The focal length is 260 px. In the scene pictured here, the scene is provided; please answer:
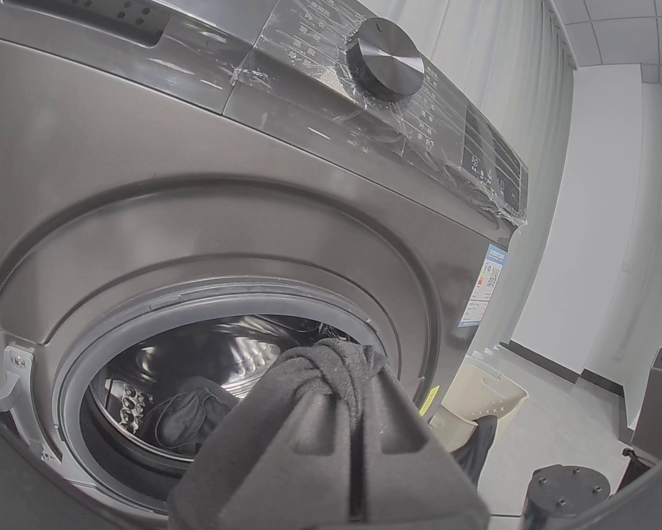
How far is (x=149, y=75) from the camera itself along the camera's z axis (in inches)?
3.69

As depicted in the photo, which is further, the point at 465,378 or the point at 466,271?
the point at 465,378

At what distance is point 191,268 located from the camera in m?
0.154

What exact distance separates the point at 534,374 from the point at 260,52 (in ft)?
8.046

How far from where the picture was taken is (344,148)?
15.6 centimetres

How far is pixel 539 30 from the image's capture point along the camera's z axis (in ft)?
3.306

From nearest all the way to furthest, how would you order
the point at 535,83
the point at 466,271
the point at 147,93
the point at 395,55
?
the point at 147,93 → the point at 395,55 → the point at 466,271 → the point at 535,83

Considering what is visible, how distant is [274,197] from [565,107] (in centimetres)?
267.7

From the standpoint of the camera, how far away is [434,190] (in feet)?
0.678

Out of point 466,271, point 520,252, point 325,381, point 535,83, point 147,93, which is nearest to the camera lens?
point 325,381

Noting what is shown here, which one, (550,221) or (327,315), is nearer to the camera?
(327,315)

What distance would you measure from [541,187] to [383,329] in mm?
2030

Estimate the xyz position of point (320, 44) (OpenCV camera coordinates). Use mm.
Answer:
(-8, -128, 121)

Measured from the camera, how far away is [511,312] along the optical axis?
6.175 feet

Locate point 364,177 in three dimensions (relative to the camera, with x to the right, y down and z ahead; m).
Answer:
(0.023, -0.059, 0.171)

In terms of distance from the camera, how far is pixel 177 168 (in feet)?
0.394

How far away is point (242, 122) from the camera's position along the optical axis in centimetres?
12.4

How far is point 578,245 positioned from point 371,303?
2379mm

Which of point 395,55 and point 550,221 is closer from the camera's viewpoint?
point 395,55

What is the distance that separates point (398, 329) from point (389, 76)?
229mm

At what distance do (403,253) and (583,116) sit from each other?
2764mm

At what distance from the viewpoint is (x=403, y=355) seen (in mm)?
288

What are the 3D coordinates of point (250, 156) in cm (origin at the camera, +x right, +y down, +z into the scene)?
(-4.6, -5.9, 13.4)
